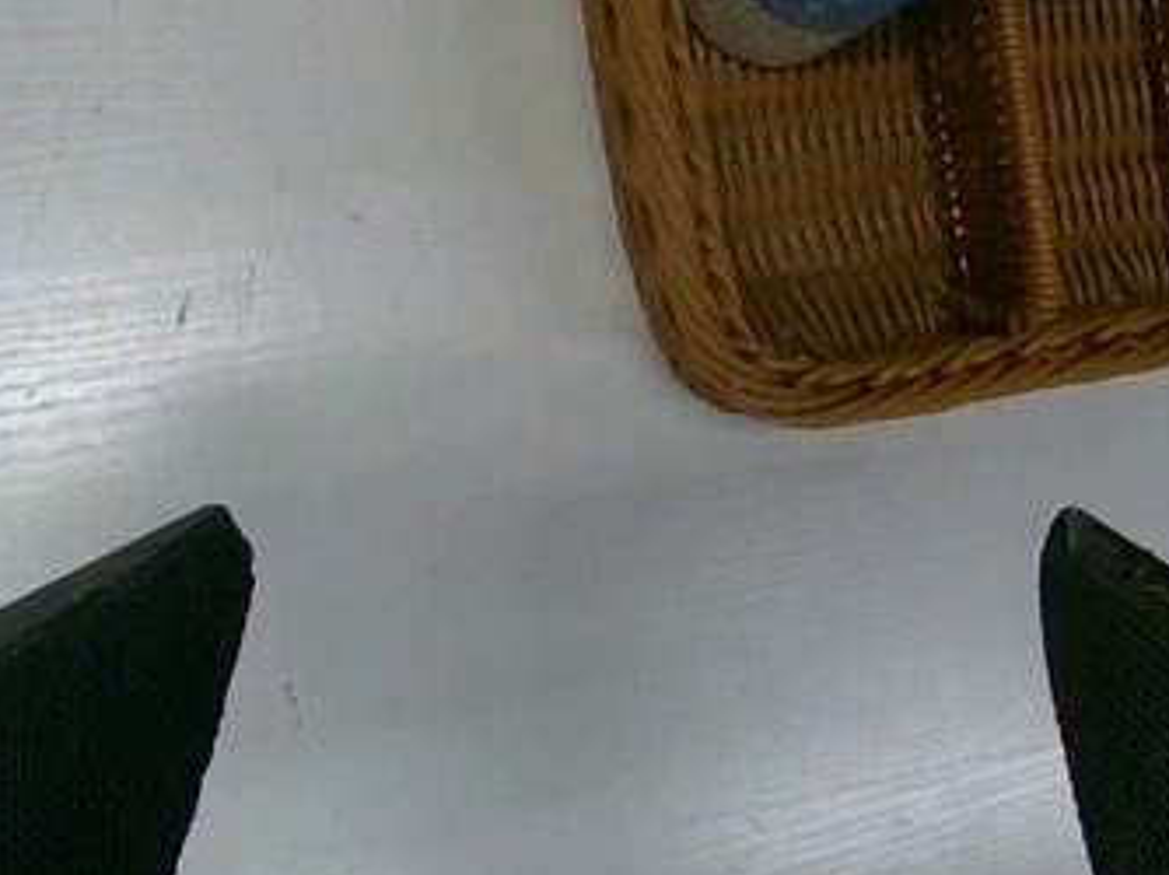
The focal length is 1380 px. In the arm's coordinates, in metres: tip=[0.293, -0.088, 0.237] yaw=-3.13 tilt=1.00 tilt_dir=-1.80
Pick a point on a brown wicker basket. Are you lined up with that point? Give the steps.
Brown wicker basket: pixel (1160, 166)
Spot straight below the gripper: (372, 493)
Offset right in the image ≈ 0.243 m
Offset up in the image ≈ 0.104 m
Image right, in the arm's axes = (cos(yaw), sin(yaw)) = (cos(-3.13), sin(-3.13)) = (-1.000, -0.012)
Image up, in the arm's axes = (-sin(yaw), cos(yaw)) = (0.012, -1.000)
Move = offset right × image right + offset up × image up = 0.243 × (-1.000, -0.012) + 0.104 × (0.012, -1.000) = (-0.242, -0.107) m
Target = tip + move = (0.293, -0.088) + (-0.242, -0.107) = (0.051, -0.195) m
Distance to move = √((-0.242)² + (-0.107)²) = 0.265 m
Lined up (within 0.02 m)? 0.265 ≥ 0.02, so no
